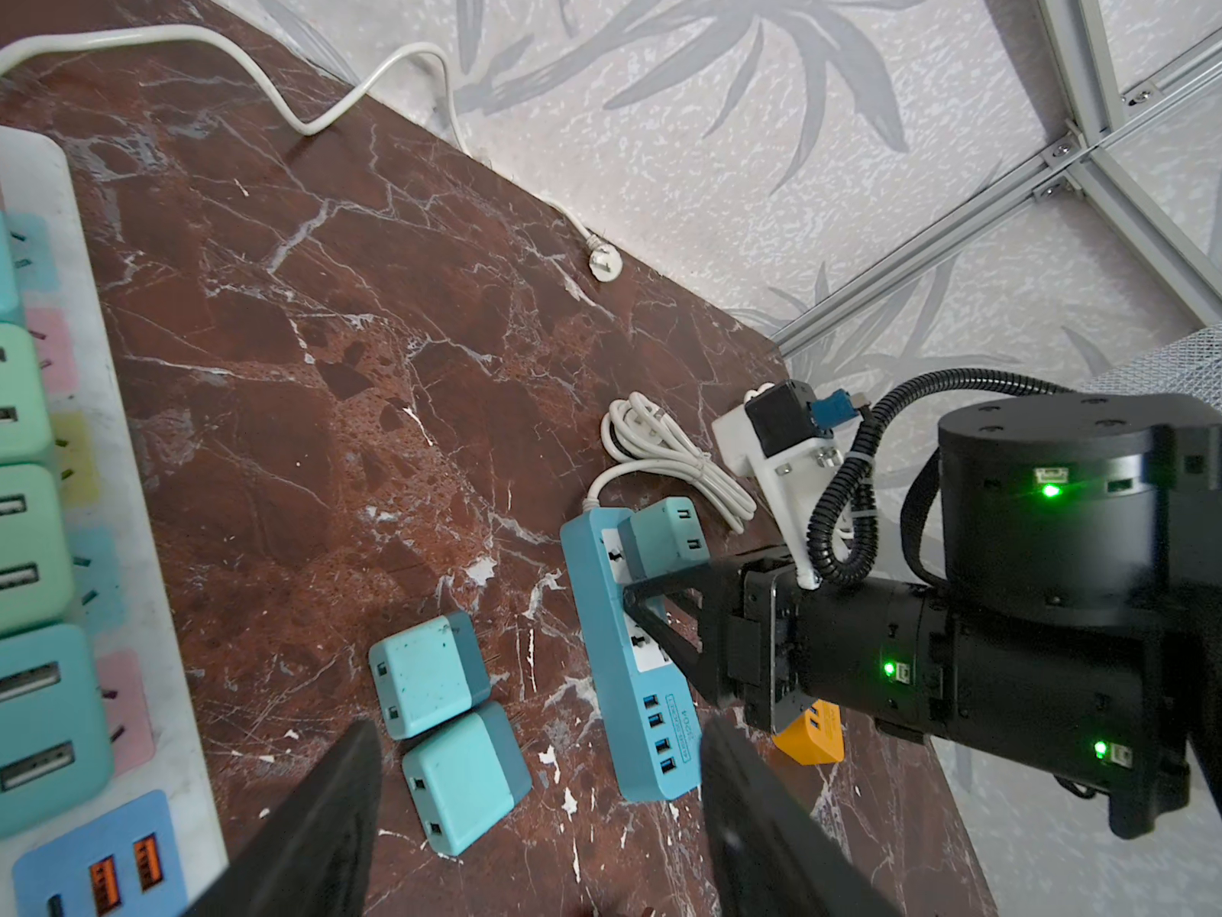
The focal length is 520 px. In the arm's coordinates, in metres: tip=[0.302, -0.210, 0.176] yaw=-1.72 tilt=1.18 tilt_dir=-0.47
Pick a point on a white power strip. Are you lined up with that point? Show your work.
White power strip: pixel (158, 620)
Where the gripper would land if lowered straight down: (281, 793)
Error right in the image ≈ -0.062 m
Error up in the image ≈ 0.044 m
Image right, in the arm's axes = (cos(yaw), sin(yaw)) = (cos(-1.72), sin(-1.72)) = (-0.149, -0.989)
Image up, in the arm's axes = (-sin(yaw), cos(yaw)) = (0.989, -0.149)
Move = error right × image right + error up × image up = -0.062 × (-0.149, -0.989) + 0.044 × (0.989, -0.149) = (0.053, 0.055) m
Target = tip + move = (0.302, -0.210) + (0.053, 0.055) = (0.355, -0.155) m
Length of the move = √(0.053² + 0.055²) = 0.076 m
Lined up (within 0.02 m)? 0.076 ≥ 0.02, so no
